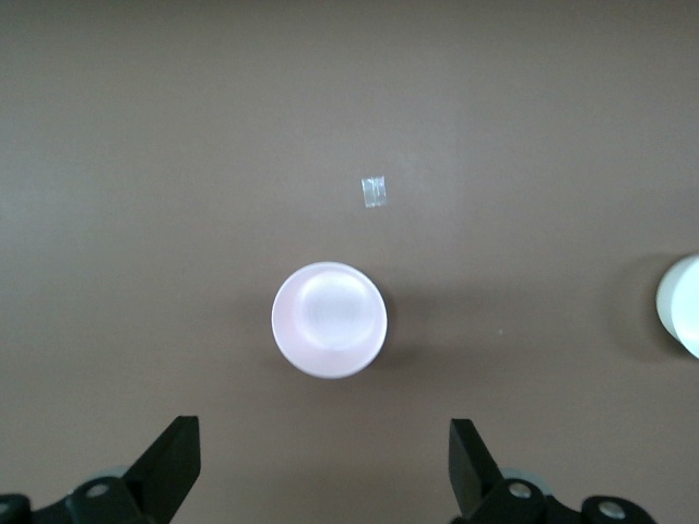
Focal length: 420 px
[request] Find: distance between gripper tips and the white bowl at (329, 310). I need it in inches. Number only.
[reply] 12.3
